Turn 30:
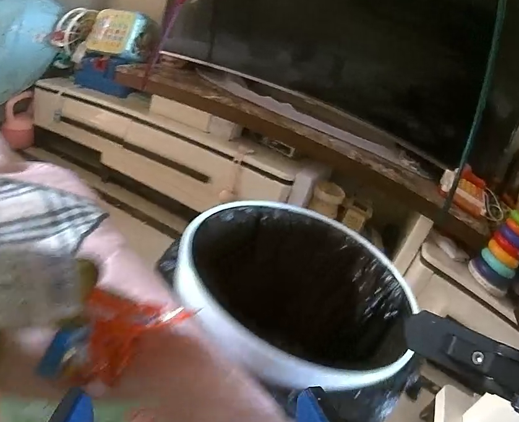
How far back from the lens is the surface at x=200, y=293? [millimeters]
238 mm
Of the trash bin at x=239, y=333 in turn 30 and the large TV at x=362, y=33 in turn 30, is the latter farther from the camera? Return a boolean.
True
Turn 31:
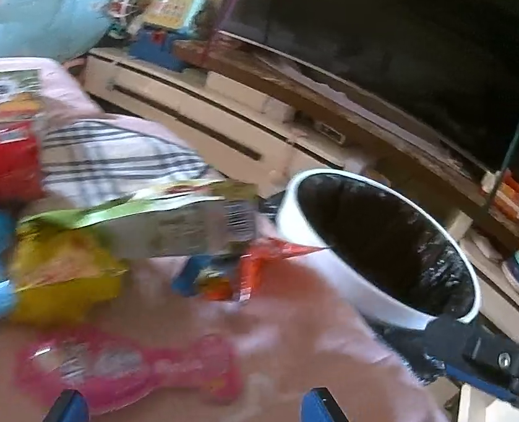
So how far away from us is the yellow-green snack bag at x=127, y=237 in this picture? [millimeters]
181 mm
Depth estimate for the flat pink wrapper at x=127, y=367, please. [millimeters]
159 mm
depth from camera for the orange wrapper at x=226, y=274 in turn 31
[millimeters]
219 mm
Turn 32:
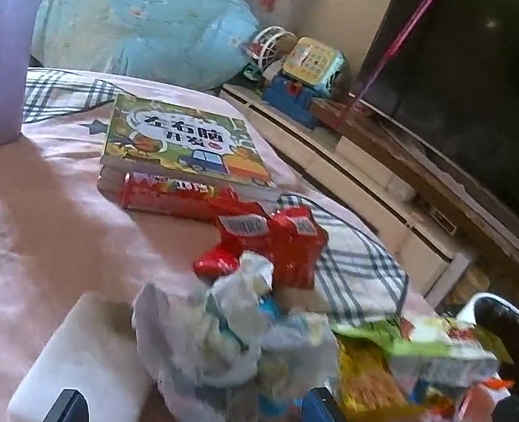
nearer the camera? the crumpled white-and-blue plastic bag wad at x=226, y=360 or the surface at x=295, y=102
The crumpled white-and-blue plastic bag wad at x=226, y=360
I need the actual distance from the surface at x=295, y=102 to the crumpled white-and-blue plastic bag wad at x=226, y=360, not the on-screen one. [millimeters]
1440 mm
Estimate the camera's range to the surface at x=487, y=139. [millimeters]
1137 mm
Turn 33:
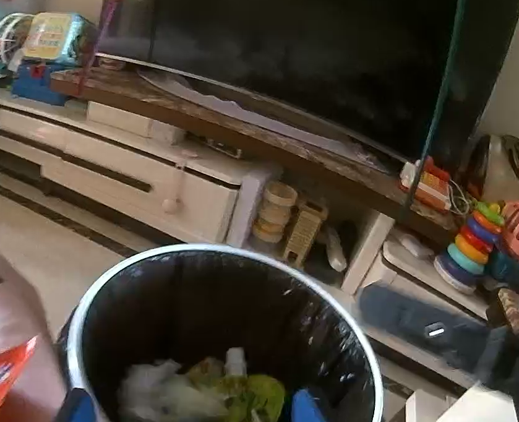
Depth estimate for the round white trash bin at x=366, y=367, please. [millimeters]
244 mm
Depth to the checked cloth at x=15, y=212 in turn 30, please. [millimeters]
282 mm
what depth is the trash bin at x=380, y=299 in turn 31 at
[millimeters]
252 mm
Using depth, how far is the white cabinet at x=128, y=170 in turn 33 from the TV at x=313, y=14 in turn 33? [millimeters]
706 mm
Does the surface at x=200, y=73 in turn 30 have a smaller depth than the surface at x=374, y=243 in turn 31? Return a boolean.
False
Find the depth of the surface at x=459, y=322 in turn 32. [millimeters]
222 mm
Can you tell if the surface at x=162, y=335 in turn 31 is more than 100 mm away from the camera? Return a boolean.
True
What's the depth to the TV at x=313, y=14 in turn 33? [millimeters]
994 mm
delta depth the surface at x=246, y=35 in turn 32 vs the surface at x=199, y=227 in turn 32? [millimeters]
1286 mm
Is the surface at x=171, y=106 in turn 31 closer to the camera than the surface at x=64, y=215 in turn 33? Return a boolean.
False
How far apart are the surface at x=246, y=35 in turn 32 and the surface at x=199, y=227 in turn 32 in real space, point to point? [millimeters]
1516 mm
